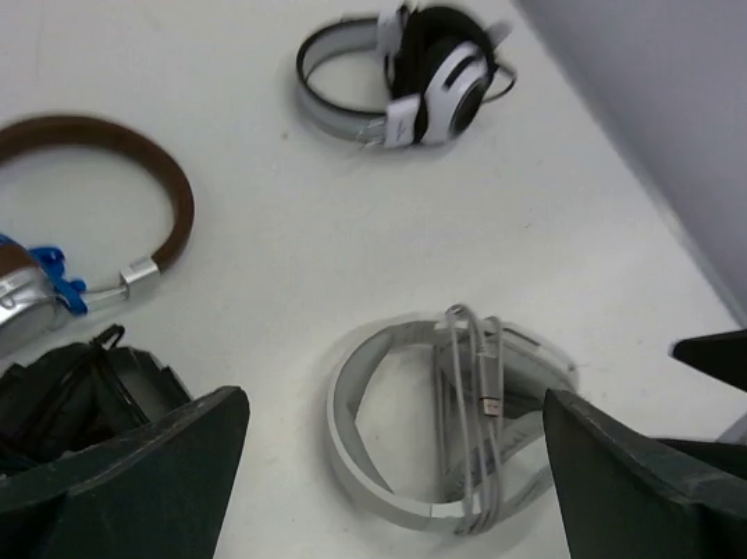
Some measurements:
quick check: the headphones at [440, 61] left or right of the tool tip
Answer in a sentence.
The lateral correction needed for the headphones at [440, 61] is to the right.
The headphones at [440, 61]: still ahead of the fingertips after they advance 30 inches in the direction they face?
No
